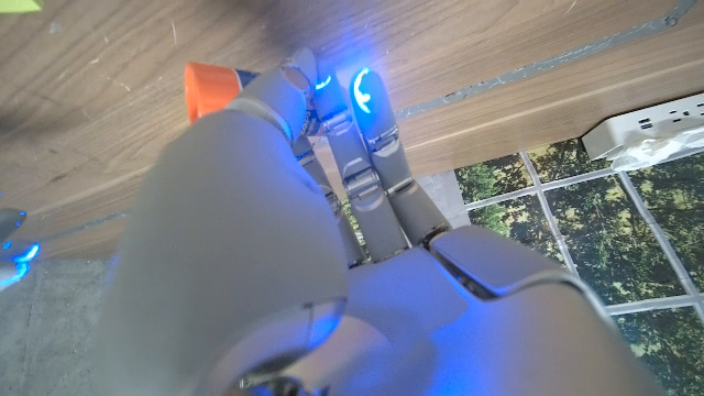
[INFO] lens-to-spot at pixel <74, 178> distance: 30.8 cm
[INFO] depth to the spot at pixel <525, 133>: 39.1 cm
[INFO] straight-line distance the spot at pixel <469, 171> to the spot at pixel <359, 155>: 43.2 cm
[INFO] depth order the spot at pixel <634, 338> vs the spot at pixel <132, 151> - farther: the spot at pixel <634, 338>
[INFO] depth of the spot at pixel <469, 171>: 49.5 cm
[INFO] real distance the spot at pixel <132, 151> to the spot at pixel <74, 178>: 11.2 cm
[INFO] sensor-to-spot at pixel <376, 171> distance: 13.7 cm
